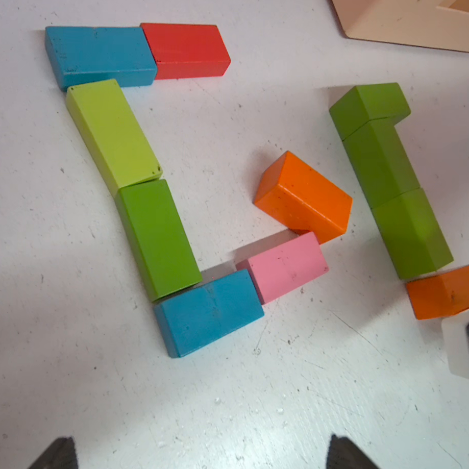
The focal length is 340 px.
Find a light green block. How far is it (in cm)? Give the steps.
Pixel: (113, 138)
Endpoints: (86, 83), (137, 183)
Size in the image = √((137 - 86)² + (183 - 83)²) = 112 px
Actual size ≈ 6.1 cm
Distance from the camera = focal length × actual size / size in the image = 340 × 6.1 / 112 = 18.5 cm
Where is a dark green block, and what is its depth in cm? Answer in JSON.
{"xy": [158, 239], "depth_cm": 18.9}
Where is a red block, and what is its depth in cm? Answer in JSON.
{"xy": [184, 50], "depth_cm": 22.9}
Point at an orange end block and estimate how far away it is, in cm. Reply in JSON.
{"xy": [447, 292], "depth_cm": 25.7}
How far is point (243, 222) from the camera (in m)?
0.234
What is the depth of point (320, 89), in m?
0.304
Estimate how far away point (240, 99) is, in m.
0.261
